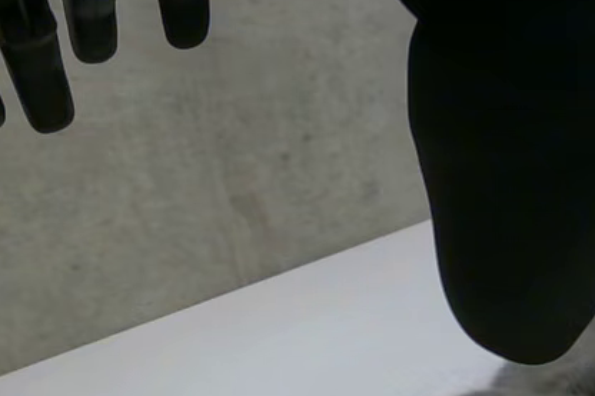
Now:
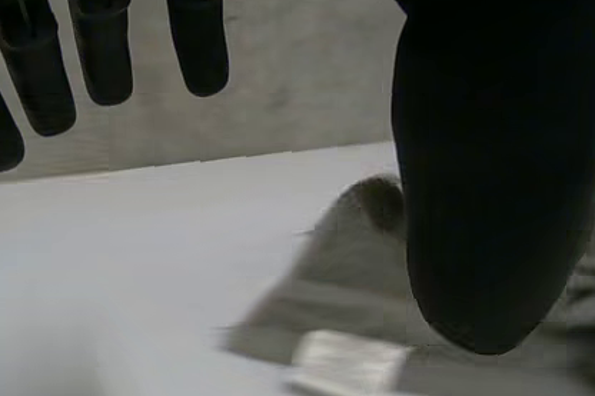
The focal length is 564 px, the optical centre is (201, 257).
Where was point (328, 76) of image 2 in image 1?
[408, 159]
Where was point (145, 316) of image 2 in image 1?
out of view
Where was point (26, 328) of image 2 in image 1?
out of view
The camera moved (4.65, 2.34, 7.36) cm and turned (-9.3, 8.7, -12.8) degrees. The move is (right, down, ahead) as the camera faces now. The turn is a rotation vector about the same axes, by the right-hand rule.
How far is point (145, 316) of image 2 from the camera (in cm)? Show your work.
In image 1: out of view, so can't triangulate
Estimated depth ≈ 36.4 cm
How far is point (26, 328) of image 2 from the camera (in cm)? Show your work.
In image 1: out of view, so can't triangulate
Estimated depth ≈ 35.0 cm
